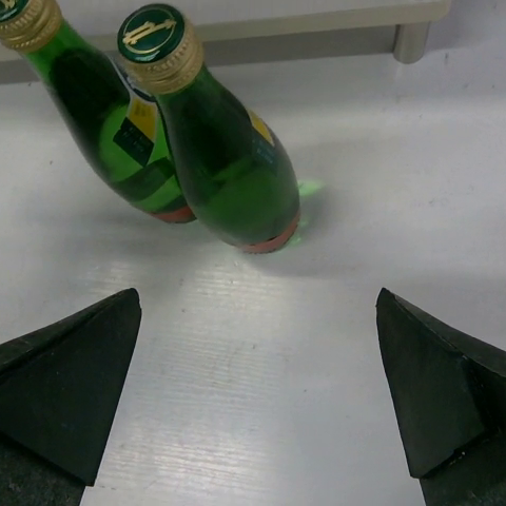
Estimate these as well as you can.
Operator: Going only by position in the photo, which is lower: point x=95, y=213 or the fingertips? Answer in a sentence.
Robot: The fingertips are lower in the photo.
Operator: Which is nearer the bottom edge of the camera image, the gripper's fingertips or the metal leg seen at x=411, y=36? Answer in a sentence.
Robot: The gripper's fingertips are closer to the bottom edge than the metal leg seen at x=411, y=36.
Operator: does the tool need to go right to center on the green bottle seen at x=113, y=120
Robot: No
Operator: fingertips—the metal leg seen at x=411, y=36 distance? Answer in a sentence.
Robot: Measured at the fingertips, my distance to the metal leg seen at x=411, y=36 is 10.3 in.
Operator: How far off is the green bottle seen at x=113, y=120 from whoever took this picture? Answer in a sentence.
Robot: The camera sees the green bottle seen at x=113, y=120 at a depth of 8.3 in.
